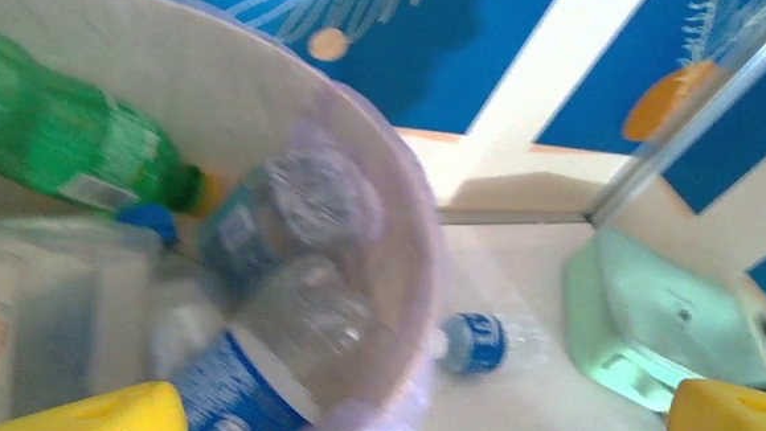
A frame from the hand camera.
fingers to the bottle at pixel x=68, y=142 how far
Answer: roughly 22.9 cm
